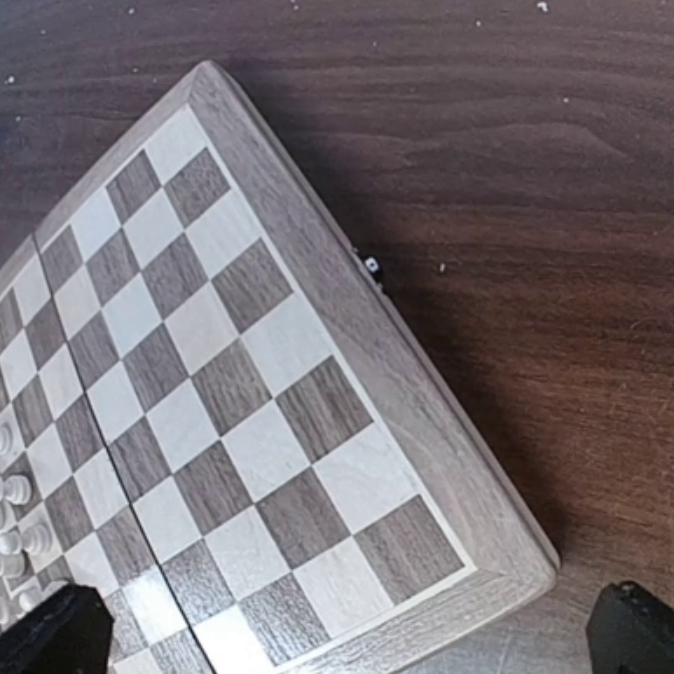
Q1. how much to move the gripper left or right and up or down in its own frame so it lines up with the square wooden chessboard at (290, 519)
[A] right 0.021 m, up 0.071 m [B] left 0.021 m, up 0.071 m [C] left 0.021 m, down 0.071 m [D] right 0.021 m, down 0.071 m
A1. C

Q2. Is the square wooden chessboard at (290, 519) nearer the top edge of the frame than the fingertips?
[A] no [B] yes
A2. B

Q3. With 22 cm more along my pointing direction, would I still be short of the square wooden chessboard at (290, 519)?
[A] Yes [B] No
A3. B

